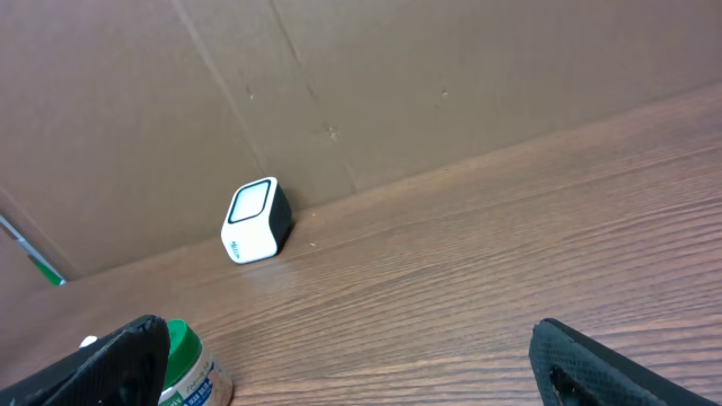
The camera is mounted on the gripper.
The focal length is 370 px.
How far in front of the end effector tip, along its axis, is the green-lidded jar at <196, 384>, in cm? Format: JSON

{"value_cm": 14.5}

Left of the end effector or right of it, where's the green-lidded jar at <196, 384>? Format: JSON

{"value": "left"}

